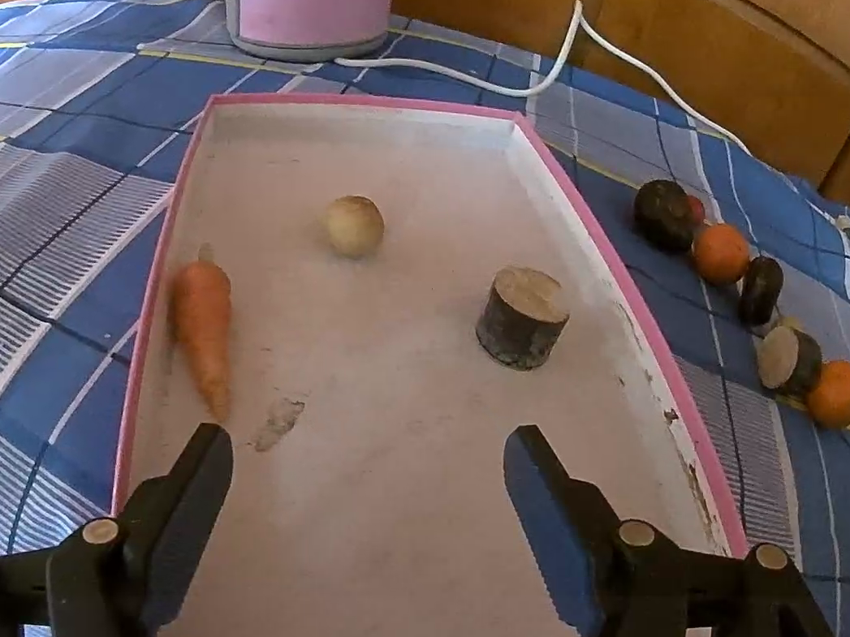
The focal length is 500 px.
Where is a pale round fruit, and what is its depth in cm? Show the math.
Location: (354, 221)
Opposite edges: (353, 195), (353, 257)
Apparent size = 257 − 195 = 62 px
Actual size ≈ 2.7 cm
Distance from the camera = focal length × actual size / apparent size = 500 × 2.7 / 62 = 21.8 cm
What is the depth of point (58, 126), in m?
0.295
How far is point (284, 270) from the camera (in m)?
0.215
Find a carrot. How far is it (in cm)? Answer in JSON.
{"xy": [200, 287], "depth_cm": 17.5}
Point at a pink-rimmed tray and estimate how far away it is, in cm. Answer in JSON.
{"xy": [368, 628], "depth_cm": 12.3}
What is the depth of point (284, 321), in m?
0.196
